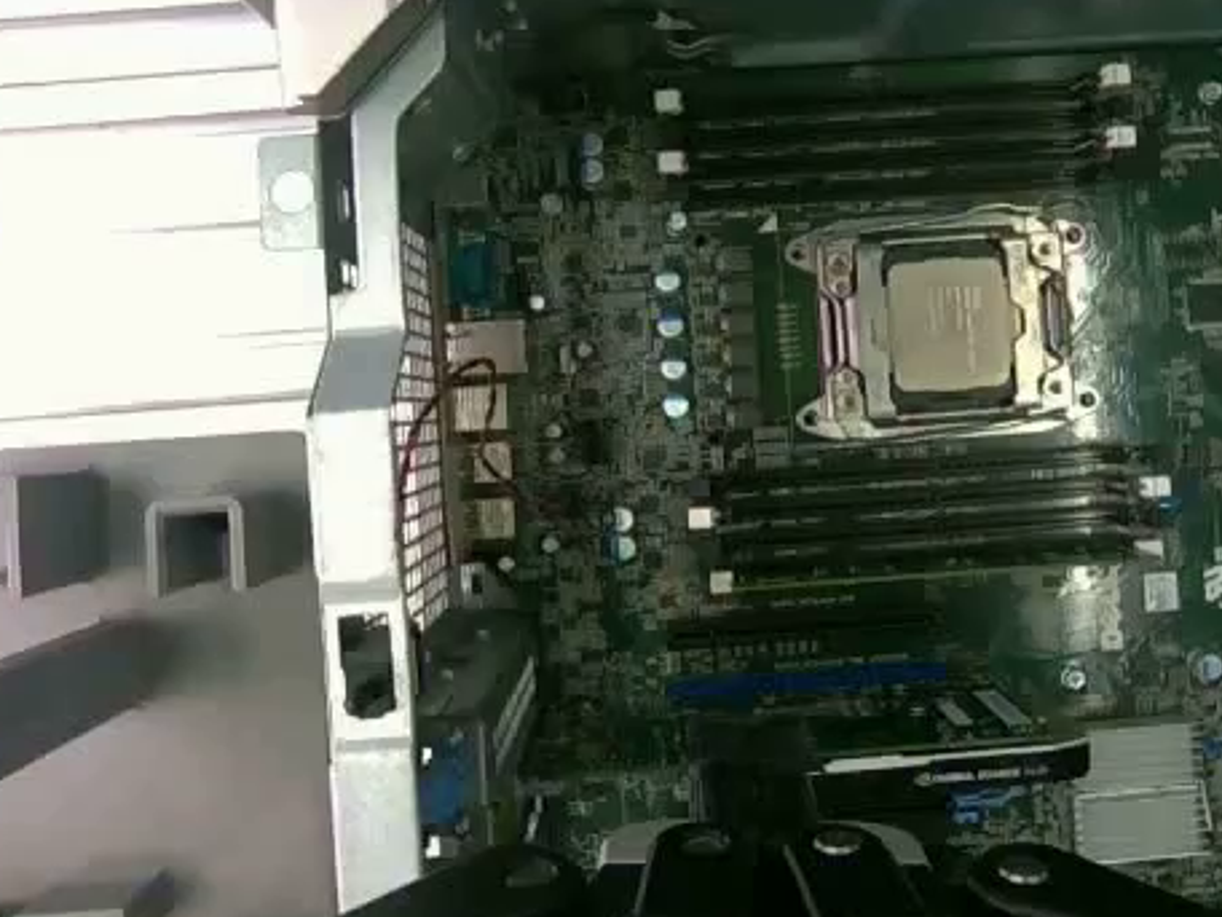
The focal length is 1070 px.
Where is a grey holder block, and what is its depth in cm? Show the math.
Position in the image: (54, 513)
Edges: (57, 475), (57, 585)
Size in pixels = 585 - 475 = 110 px
True size: about 3.6 cm
Distance from the camera = focal length * true size / size in pixels = 1070 * 3.6 / 110 = 35.0 cm
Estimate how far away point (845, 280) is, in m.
0.36
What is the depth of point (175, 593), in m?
0.36
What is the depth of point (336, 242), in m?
0.22
